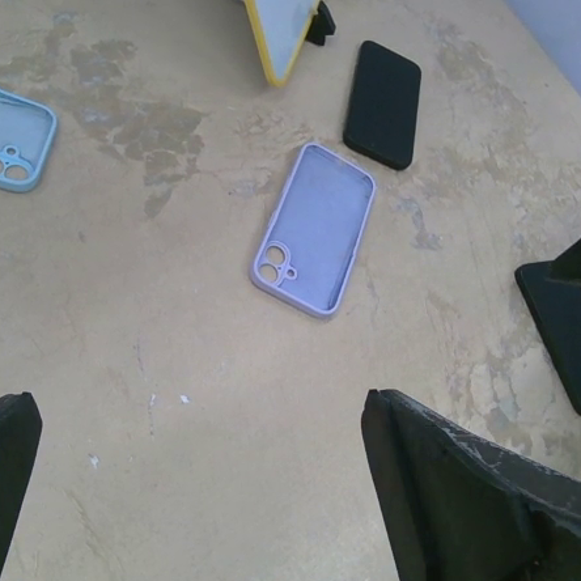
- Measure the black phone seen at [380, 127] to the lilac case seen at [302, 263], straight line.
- 176 millimeters
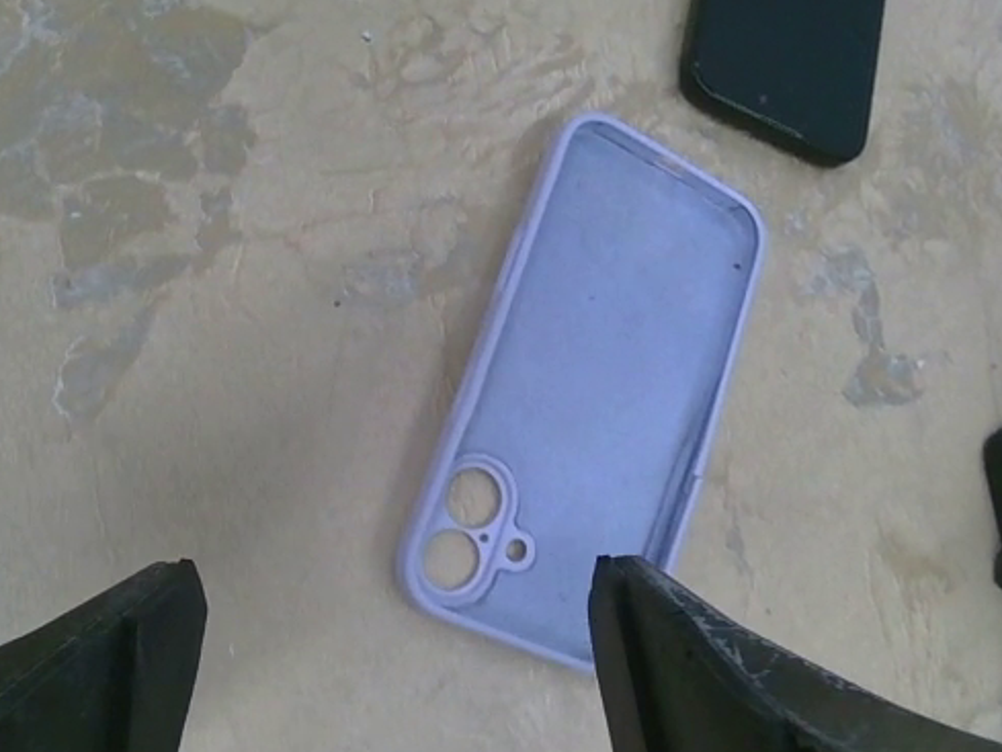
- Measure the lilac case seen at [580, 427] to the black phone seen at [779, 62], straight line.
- 140 millimeters
